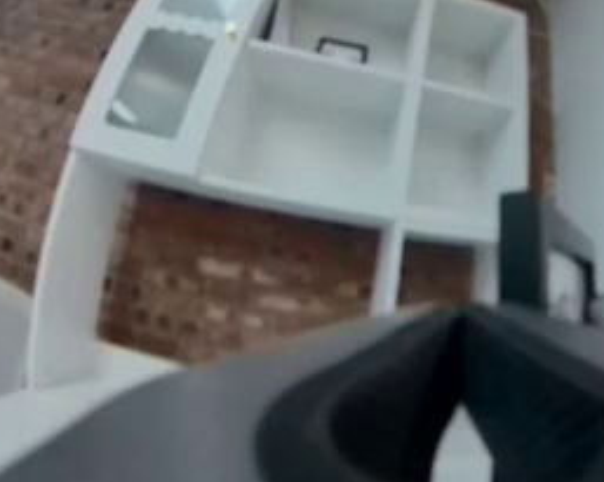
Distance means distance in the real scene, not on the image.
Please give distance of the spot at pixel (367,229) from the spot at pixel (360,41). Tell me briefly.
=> Estimated: 574 mm.
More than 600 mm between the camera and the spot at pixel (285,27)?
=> Yes
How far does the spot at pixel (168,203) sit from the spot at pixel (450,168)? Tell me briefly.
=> Around 800 mm, point to point.
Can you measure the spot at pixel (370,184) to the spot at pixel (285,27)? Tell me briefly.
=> 477 mm
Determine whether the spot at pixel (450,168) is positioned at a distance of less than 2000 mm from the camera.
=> Yes
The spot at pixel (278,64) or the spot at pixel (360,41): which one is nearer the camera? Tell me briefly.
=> The closer one is the spot at pixel (278,64).
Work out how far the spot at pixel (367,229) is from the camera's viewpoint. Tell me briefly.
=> About 1006 mm.
